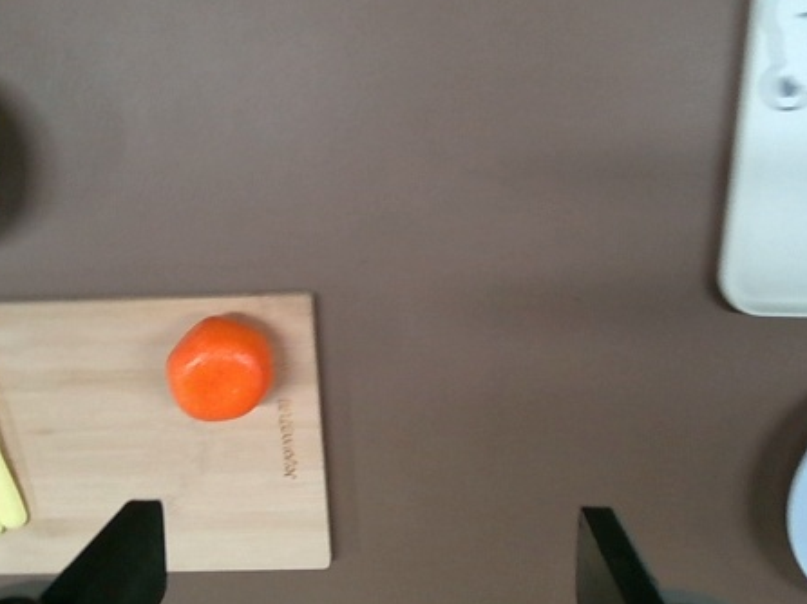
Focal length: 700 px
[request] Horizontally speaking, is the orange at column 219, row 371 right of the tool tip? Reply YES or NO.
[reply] NO
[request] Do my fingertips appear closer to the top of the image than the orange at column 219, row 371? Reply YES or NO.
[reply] NO
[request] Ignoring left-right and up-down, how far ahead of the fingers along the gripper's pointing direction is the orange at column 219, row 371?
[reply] 12.6 in
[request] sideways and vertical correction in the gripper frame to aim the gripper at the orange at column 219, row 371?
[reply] left by 5.0 in, down by 1.1 in
